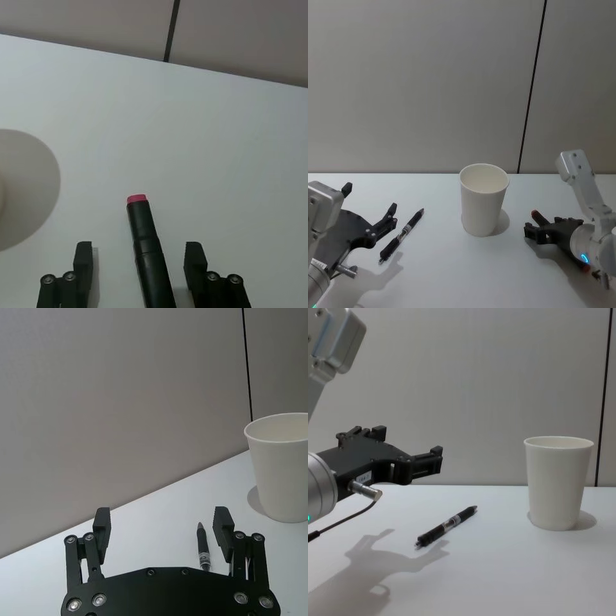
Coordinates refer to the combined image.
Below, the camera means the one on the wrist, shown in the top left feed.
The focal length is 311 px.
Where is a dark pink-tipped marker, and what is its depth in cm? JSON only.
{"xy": [142, 228], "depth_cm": 17.7}
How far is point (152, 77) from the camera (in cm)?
26.2
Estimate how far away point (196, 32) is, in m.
0.246
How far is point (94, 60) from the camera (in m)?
0.270
